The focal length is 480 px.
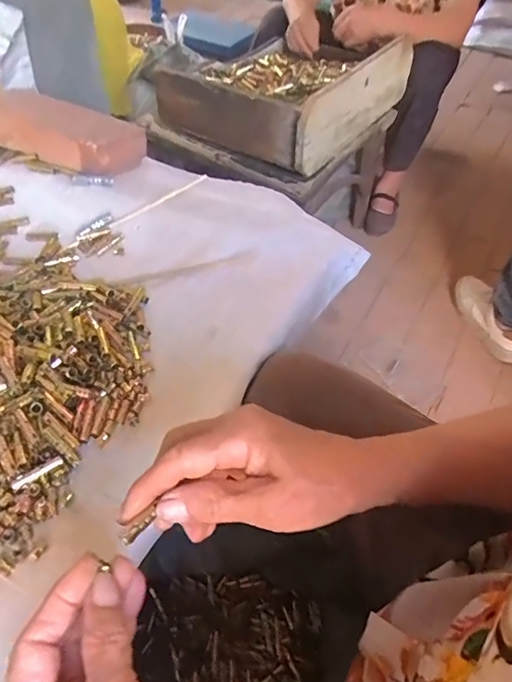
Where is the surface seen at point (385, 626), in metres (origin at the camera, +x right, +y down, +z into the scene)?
(0.090, 0.199, 0.336)

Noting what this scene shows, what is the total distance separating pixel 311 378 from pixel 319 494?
176mm

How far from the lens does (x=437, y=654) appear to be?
278mm

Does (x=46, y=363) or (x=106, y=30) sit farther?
(x=106, y=30)

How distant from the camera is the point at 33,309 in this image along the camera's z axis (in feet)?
1.582

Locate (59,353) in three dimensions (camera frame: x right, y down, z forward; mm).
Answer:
(-176, 11, 431)

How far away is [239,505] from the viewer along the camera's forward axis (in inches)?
10.18

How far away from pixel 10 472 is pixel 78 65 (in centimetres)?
72.1

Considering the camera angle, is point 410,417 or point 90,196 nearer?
point 410,417

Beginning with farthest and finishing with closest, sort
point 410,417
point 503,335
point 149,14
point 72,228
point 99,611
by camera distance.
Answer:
point 149,14 > point 503,335 > point 72,228 > point 410,417 > point 99,611

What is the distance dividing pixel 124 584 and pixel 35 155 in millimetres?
597

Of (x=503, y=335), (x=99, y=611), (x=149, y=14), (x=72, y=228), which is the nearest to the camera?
(x=99, y=611)

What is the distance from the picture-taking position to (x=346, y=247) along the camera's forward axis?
0.595 metres

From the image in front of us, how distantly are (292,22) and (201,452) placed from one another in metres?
1.249

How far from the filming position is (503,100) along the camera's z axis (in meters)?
2.017

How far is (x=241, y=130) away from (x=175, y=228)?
46.5cm

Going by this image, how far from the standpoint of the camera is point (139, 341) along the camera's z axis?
480 mm

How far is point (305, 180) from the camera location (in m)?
0.932

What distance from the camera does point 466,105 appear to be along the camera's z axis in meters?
1.966

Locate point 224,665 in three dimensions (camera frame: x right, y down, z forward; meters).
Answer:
(-0.034, 0.349, 0.517)

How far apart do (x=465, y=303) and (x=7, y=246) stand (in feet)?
3.612

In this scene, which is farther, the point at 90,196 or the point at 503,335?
the point at 503,335

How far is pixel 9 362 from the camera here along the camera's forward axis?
16.61 inches
